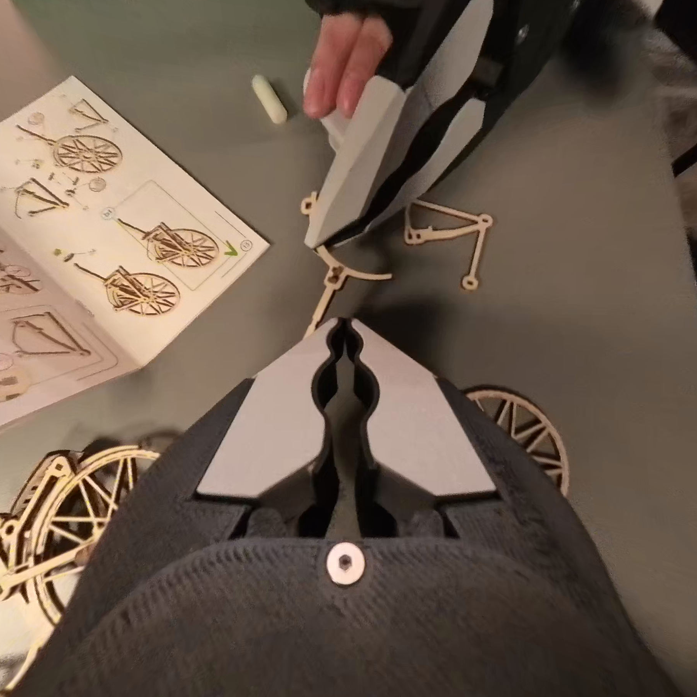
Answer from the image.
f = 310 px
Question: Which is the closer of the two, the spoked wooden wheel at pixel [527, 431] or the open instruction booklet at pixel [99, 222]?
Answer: The spoked wooden wheel.

